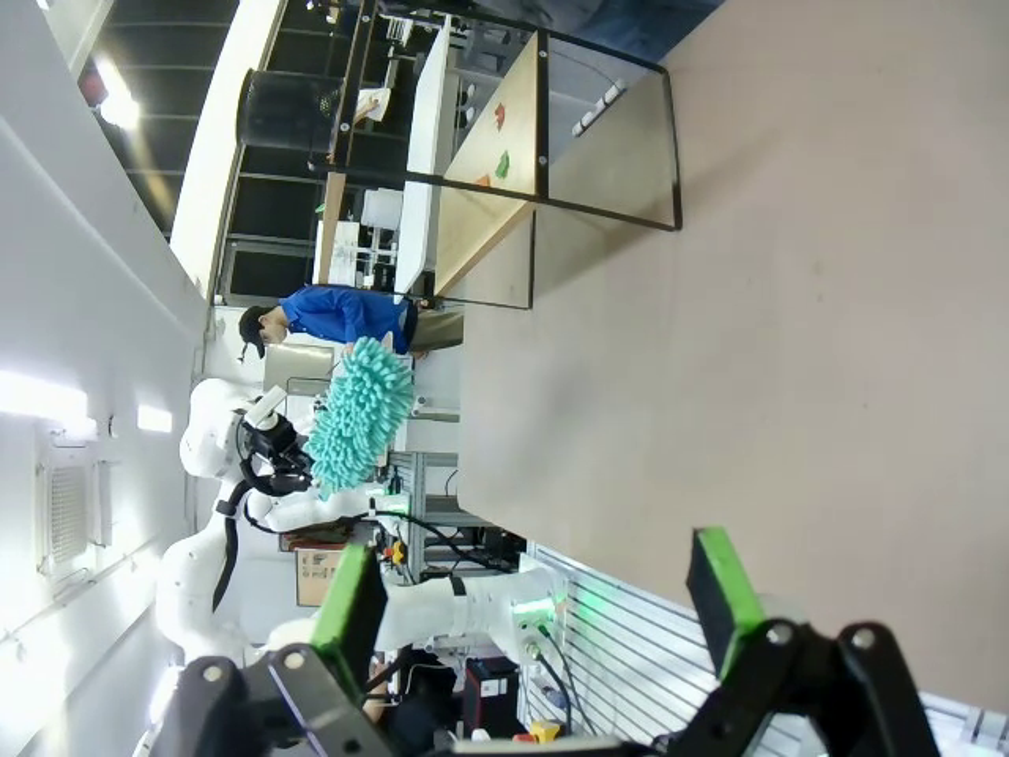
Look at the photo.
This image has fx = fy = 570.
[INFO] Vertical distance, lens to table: 13.1 inches.
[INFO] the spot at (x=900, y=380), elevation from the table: 0.0 inches.
